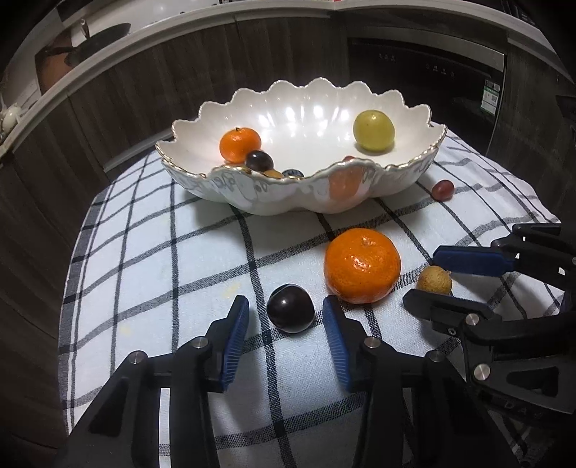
Estimate the extra distance from the camera to the large yellow-green fruit seen at (373, 130) compared with the cloth seen at (306, 366). Answer: 8.8 cm
Length of the straight line joining the large yellow-green fruit seen at (373, 130) and the white scalloped bowl seen at (407, 169)? Answer: 11.0 cm
I need to know: is the white scalloped bowl seen at (407, 169) nearer the camera than the dark plum seen at (259, 160) is? Reply YES or NO. Answer: YES
What's the z-distance of the surface at (277, 55) from the camera? Answer: 55.2 cm
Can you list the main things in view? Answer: There is a scalloped white bowl holding fruit, several loose round fruits, a checked cloth, black gripper fingers and another black mechanical device on the right.
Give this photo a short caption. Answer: Robot gripper reaching for dark round fruit
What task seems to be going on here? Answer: A gripper appears to be picking up small fruits from a table, perhaps to put them in a bowl.
